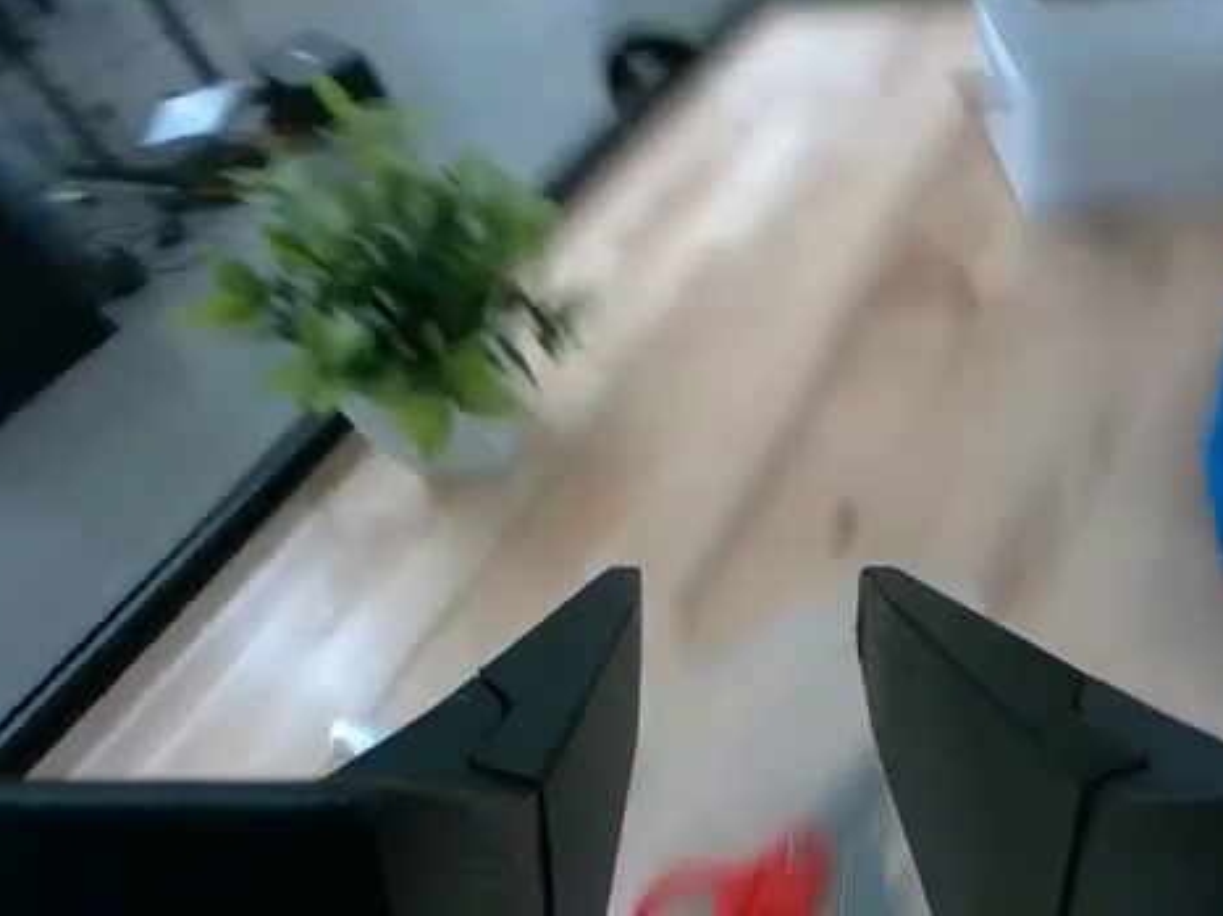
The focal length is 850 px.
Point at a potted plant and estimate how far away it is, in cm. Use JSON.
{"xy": [392, 284], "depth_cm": 34.8}
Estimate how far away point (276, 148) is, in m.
3.129
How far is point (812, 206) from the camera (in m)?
0.503
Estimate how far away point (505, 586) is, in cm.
37.3
